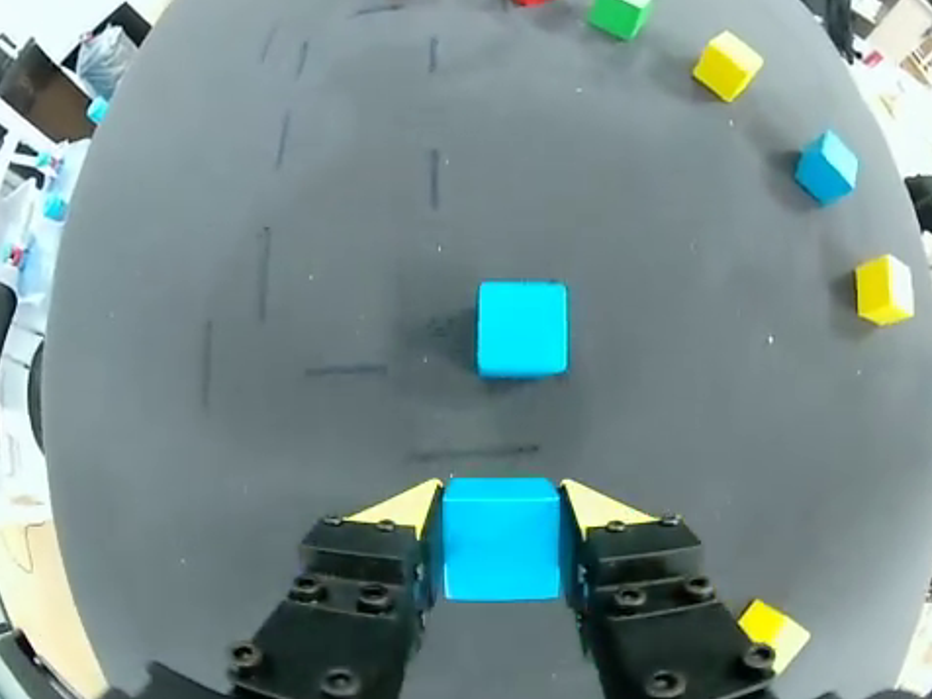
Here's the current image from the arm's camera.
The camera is 16.7 centimeters above the table.
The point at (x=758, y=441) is 0.0 centimeters above the table.
